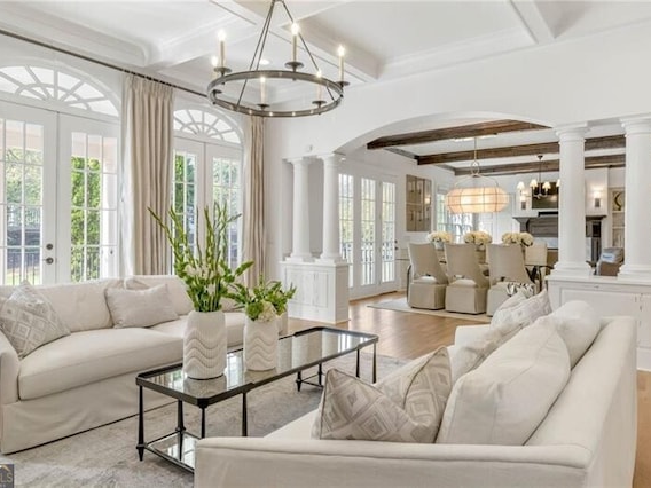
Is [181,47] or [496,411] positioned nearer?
[496,411]

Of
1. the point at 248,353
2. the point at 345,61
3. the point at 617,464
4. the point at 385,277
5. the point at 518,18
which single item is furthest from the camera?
the point at 385,277

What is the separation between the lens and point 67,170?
15.2 ft

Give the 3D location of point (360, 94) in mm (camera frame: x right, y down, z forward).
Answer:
(438, -1886, 5933)

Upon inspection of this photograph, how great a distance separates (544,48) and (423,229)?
640 centimetres

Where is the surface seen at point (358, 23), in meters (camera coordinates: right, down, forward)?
(0.30, -2.06, 4.40)

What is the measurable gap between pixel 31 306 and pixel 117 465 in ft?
4.02

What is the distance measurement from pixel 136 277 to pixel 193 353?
179cm

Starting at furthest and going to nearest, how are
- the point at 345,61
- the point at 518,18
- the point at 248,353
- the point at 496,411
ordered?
the point at 345,61 → the point at 518,18 → the point at 248,353 → the point at 496,411

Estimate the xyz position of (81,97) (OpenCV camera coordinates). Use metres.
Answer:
(-2.52, -1.51, 4.76)

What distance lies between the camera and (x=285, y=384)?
3.68 metres

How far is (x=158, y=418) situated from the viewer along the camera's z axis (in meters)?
2.97

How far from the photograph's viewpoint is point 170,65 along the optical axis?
16.3 feet

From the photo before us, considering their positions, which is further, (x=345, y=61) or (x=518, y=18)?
(x=345, y=61)

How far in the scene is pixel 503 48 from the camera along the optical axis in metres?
4.74

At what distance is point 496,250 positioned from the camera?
22.1 ft

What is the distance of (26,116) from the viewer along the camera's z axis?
14.2 ft

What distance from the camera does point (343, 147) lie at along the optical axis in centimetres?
618

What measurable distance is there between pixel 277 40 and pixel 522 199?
8434 millimetres

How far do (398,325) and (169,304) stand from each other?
325 centimetres

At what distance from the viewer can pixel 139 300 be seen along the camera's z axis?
363 centimetres

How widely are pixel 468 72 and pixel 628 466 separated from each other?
426 cm

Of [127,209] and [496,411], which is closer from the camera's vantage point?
[496,411]
